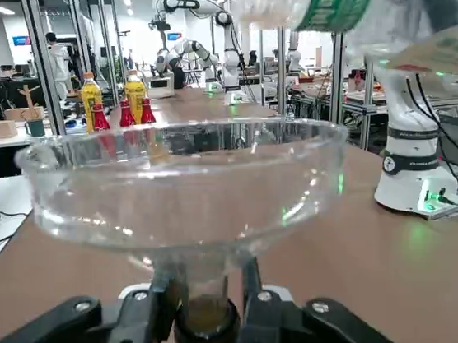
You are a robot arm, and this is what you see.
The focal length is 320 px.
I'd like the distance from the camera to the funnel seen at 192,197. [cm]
9.1 cm.
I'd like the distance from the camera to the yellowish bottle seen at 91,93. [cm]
103.4 cm.
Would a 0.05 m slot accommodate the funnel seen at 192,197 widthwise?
Nope.
